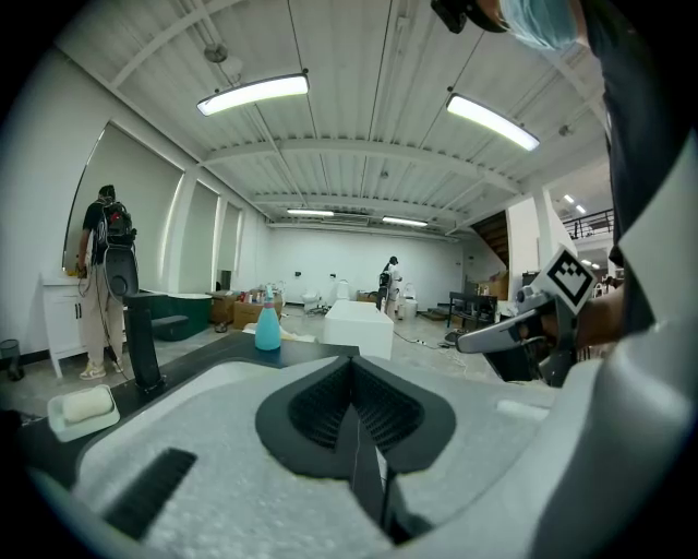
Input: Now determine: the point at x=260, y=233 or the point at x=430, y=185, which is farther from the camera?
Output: the point at x=260, y=233
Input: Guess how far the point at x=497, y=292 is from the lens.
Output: around 2.70 metres
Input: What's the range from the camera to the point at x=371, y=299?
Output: around 4.41 metres
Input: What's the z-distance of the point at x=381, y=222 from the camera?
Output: around 4.90 metres
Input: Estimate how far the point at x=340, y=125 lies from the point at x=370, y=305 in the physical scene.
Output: around 2.75 metres
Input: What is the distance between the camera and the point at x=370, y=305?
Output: around 2.84 metres
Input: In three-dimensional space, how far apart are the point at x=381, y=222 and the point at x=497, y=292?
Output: around 3.61 metres
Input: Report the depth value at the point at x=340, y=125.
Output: around 1.68 metres
